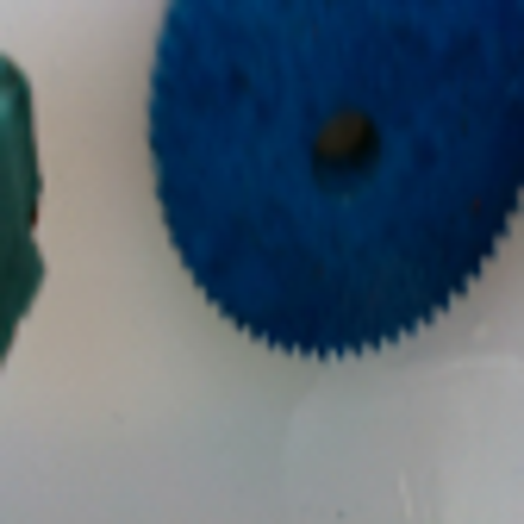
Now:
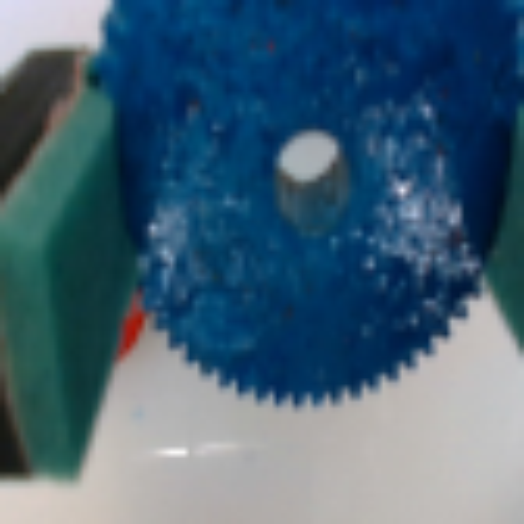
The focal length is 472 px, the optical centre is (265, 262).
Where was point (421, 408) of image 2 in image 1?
out of view
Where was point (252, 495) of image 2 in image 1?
out of view
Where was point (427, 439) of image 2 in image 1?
out of view
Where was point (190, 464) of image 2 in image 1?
out of view
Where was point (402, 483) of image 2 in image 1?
out of view
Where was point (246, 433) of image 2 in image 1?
out of view
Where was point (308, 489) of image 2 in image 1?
out of view
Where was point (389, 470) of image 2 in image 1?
out of view
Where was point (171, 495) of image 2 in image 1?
out of view
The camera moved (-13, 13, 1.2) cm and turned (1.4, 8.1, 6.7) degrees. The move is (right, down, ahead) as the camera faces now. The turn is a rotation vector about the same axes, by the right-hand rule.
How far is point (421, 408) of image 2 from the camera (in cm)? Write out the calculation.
In image 1: out of view, so can't triangulate
Depth by eye ≈ 30.1 cm
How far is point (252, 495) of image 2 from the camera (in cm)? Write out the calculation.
In image 1: out of view, so can't triangulate
Depth by eye ≈ 31.7 cm
